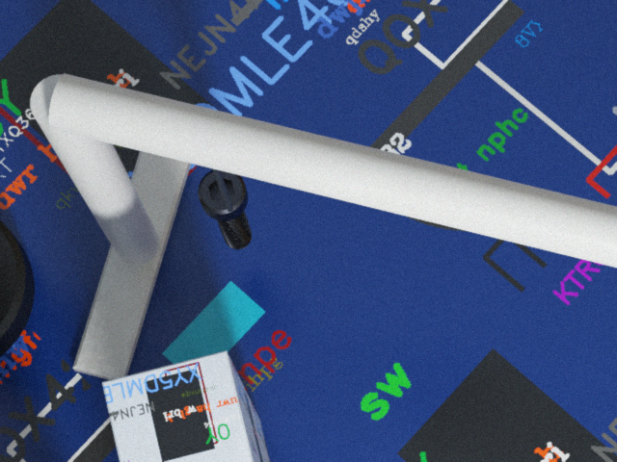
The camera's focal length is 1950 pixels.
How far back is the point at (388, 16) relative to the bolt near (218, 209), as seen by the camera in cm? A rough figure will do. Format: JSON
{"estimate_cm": 18}
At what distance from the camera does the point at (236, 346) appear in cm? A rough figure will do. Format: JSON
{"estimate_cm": 112}
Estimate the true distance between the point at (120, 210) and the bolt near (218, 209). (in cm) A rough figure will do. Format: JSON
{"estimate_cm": 6}
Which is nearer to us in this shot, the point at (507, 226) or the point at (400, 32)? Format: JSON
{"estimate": "point at (507, 226)"}
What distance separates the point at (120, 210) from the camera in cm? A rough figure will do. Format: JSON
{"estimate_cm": 102}
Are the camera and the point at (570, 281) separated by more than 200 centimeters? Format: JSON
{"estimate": false}
